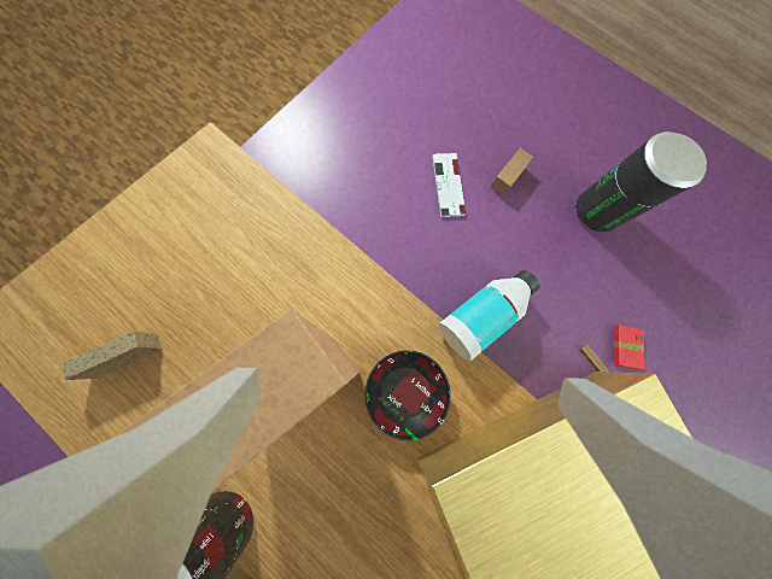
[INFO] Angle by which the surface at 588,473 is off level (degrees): 0 deg
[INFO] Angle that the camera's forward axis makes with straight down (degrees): 14 deg
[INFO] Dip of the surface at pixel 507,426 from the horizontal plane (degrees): 90 deg
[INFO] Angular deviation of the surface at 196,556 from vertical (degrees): 0 deg
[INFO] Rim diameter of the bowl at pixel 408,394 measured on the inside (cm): 9 centimeters
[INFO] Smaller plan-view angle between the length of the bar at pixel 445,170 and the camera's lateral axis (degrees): 85 deg
